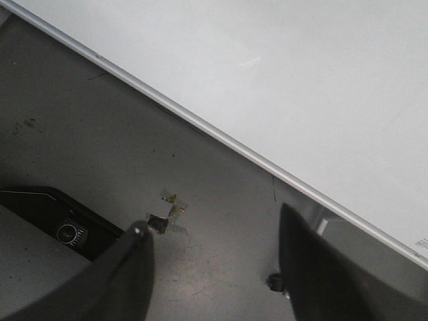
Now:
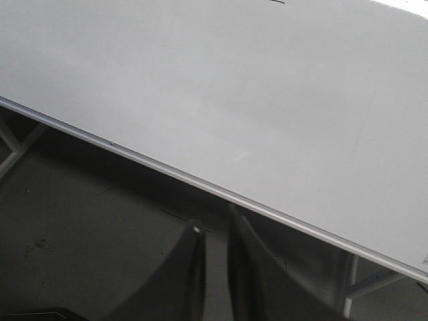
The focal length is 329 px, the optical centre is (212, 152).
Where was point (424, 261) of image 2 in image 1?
[417, 243]
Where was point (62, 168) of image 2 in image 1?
[51, 42]
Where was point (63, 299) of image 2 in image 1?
[53, 180]
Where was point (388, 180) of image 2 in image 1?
[415, 166]
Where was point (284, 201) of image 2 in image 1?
[290, 161]
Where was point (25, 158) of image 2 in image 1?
[9, 24]
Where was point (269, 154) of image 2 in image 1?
[286, 110]
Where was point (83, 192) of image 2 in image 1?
[75, 73]
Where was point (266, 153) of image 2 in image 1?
[283, 108]
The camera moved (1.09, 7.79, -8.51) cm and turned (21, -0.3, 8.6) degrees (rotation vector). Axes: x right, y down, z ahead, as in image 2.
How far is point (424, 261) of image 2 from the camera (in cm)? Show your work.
In image 1: (417, 243)
Lens distortion: small
Corrected for the turn = (417, 243) rotated by (-21, 0.3, -8.6) degrees = (479, 354)
Disparity in y = 354 − 261 = 93 px
Pixels from centre = 354 − 152 = 202 px
Depth = (focal length × move down − pixels from centre × move ahead) ÷ disparity = (329 × 7.79 − 202 × (-8.51)) ÷ 93 = (2562.91 − (-1719.02)) ÷ 93 = 4281.93 ÷ 93 = 46.0 cm
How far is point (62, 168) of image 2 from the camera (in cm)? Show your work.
In image 1: (51, 42)
Lens distortion: small
Corrected for the turn = (51, 42) rotated by (-21, 0.3, -8.6) degrees = (54, 190)
Disparity in y = 190 − 168 = 22 px
Pixels from centre = 190 − 152 = 38 px
Depth = (focal length × move down − pixels from centre × move ahead) ÷ disparity = (329 × 7.79 − 38 × (-8.51)) ÷ 22 = (2562.91 − (-323.38)) ÷ 22 = 2886.29 ÷ 22 = 131.2 cm
